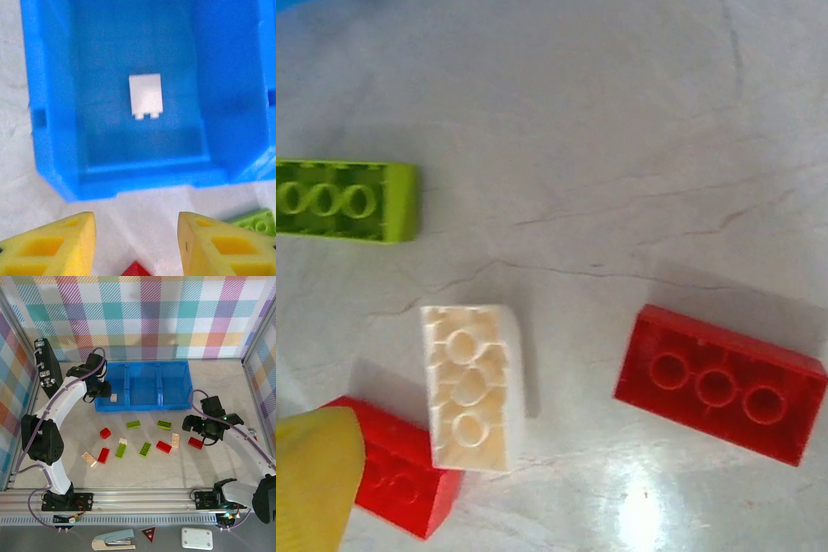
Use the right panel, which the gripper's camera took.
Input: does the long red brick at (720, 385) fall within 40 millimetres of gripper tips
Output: no
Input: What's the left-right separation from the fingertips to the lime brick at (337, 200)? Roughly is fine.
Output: Maybe 10 centimetres to the left.
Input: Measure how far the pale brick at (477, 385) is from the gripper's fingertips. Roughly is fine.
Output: 11 centimetres in a straight line.
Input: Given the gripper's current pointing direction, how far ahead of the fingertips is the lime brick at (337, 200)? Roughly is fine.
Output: 12 centimetres forward.
